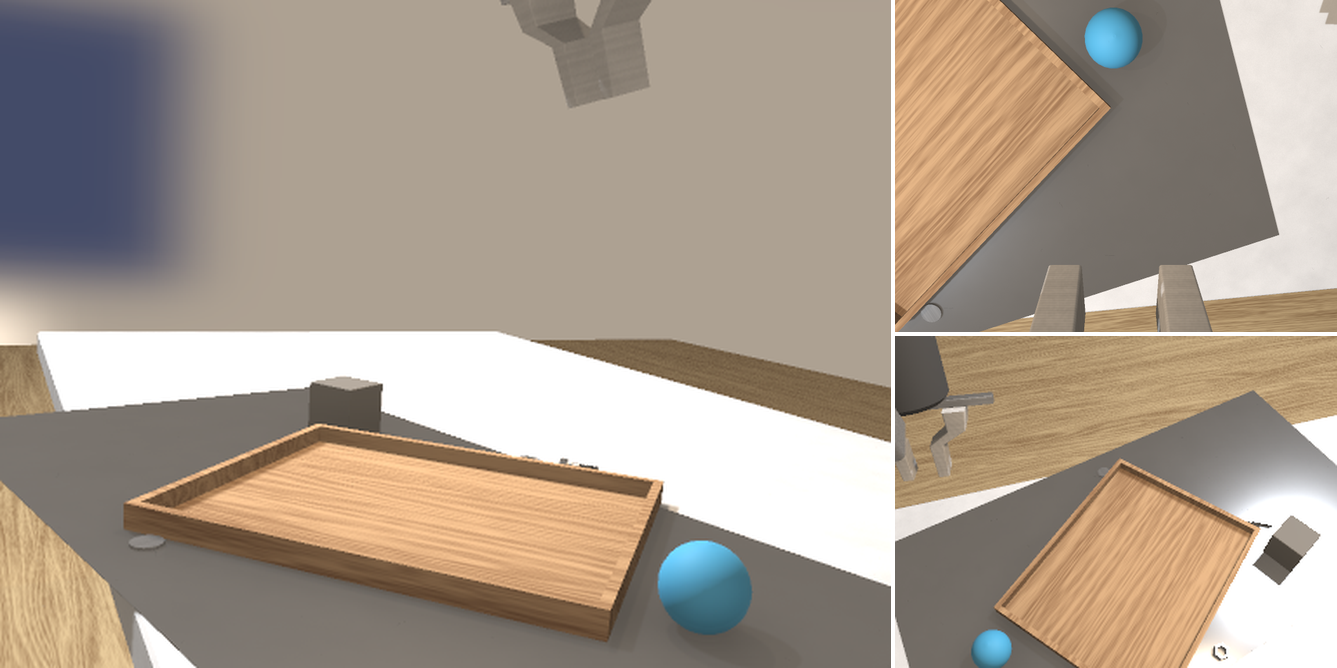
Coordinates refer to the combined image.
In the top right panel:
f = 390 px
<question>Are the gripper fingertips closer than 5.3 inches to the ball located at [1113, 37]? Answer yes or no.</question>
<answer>No.</answer>
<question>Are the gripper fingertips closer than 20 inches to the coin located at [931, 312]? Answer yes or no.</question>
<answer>Yes.</answer>
